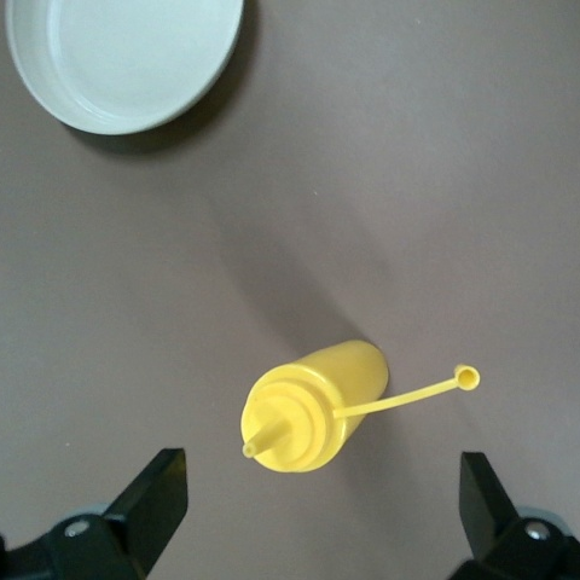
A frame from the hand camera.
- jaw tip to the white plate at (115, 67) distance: 14.5 inches
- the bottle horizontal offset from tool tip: 0.4 inches to the left
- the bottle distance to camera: 7.5 inches
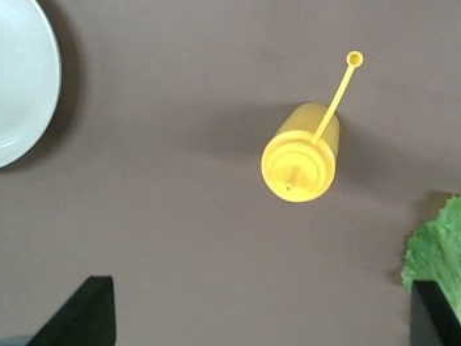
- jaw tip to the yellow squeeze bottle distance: 5.9 inches
